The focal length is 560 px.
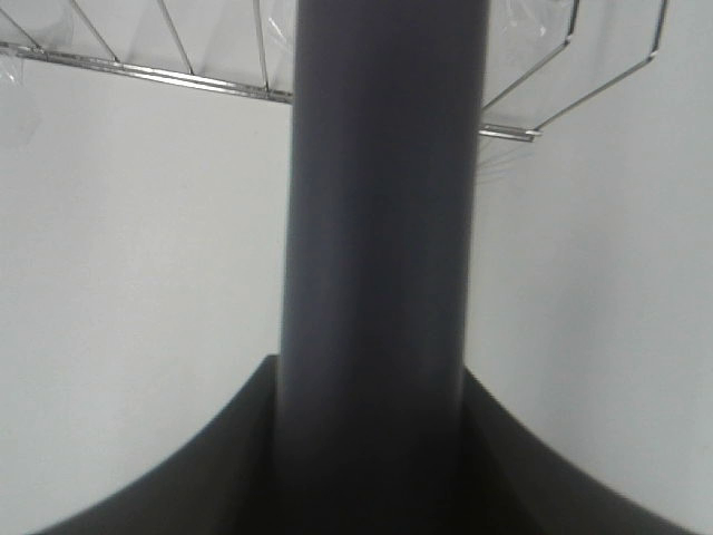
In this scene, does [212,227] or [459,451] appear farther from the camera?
[212,227]

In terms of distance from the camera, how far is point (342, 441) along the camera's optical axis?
83 millimetres

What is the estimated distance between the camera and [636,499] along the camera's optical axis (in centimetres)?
32.6

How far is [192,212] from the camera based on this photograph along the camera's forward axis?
29.0cm

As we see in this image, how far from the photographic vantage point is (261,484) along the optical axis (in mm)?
81

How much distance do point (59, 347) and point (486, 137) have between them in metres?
0.248

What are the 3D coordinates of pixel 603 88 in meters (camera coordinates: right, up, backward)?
(0.138, 0.089, -0.315)

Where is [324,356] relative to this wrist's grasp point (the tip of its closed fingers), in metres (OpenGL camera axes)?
(-0.005, 0.015, 0.035)

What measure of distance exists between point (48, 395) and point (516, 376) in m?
0.246

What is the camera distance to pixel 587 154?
316 mm

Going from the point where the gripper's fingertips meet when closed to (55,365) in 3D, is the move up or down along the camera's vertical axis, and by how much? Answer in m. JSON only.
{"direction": "down", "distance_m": 0.027}

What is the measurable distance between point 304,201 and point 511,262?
24.2cm

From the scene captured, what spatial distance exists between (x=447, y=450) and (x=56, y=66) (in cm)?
27.7

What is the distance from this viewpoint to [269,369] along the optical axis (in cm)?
10.8

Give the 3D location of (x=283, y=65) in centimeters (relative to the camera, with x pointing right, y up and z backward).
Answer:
(-3.8, 9.6, -29.4)

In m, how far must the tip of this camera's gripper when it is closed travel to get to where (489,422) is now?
0.039

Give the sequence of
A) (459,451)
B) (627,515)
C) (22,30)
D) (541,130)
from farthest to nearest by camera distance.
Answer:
(541,130), (22,30), (459,451), (627,515)

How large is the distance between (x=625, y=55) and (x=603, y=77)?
0.71 inches

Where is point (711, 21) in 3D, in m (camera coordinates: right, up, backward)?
(0.202, 0.129, -0.320)

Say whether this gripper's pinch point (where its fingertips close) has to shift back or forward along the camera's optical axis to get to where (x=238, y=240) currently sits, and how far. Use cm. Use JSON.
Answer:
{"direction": "forward", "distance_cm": 17.3}

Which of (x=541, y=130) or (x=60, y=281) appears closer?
(x=60, y=281)

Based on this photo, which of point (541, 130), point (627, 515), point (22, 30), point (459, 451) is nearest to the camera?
point (627, 515)

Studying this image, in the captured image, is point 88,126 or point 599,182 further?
point 599,182

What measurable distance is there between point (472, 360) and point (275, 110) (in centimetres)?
17.3

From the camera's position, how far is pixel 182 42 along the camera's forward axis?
0.286m

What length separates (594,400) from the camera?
1.051 feet

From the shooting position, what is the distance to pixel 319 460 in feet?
0.277
